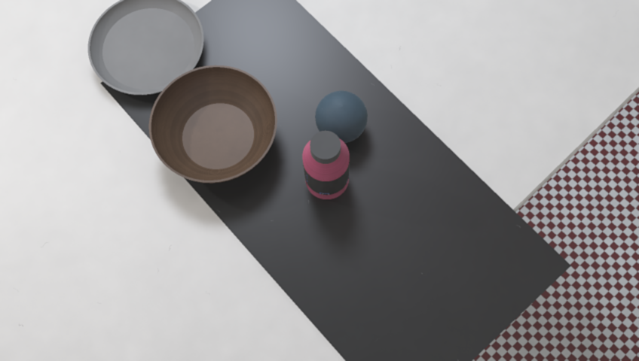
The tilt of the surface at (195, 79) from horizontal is 60°.
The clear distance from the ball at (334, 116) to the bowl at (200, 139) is 4 cm.
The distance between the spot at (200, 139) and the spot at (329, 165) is 17 cm.
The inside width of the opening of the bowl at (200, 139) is 13 cm.
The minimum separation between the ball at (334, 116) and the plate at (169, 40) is 15 cm.
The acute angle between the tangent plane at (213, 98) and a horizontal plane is 43°.
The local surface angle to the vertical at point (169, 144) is 42°.
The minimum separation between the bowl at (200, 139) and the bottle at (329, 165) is 4 cm.
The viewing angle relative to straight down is 20°.
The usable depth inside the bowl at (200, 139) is 4 cm.
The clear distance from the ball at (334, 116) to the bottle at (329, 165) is 1 cm.
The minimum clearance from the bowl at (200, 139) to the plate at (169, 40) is 2 cm.
